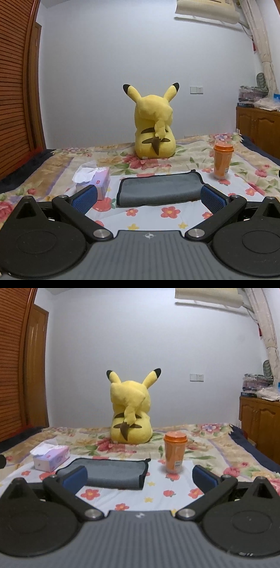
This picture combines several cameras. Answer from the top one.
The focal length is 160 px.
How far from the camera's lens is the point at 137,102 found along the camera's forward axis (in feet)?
2.771

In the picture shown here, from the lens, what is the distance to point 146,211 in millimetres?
416

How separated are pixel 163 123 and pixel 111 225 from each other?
1.894ft

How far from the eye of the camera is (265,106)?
50.51 inches

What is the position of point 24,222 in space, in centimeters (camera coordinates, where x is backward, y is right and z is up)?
(-5.5, -5.7, -3.8)

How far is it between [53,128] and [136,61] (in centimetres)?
130.7

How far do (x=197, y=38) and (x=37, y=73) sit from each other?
6.714 feet

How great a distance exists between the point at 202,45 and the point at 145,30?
2.385 ft

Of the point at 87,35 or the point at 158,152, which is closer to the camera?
the point at 158,152

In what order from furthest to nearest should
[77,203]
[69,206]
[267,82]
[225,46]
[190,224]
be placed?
[225,46] > [267,82] > [190,224] > [77,203] > [69,206]

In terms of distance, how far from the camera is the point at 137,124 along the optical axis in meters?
0.930

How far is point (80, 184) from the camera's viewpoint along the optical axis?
471mm

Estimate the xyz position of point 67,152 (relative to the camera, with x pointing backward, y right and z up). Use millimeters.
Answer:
(-995, -483, -76)

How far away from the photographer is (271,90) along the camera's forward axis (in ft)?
4.466

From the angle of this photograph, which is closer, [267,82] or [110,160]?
[110,160]

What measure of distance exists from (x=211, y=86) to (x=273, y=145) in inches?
40.26

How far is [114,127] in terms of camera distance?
6.111 feet

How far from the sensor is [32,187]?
54.2cm

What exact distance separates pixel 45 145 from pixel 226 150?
200.2cm

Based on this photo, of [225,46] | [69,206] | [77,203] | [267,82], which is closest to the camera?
[69,206]

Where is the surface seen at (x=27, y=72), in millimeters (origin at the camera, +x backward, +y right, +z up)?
(-769, -723, 435)

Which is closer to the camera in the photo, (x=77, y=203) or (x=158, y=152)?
(x=77, y=203)

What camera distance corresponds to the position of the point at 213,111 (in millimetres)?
1856
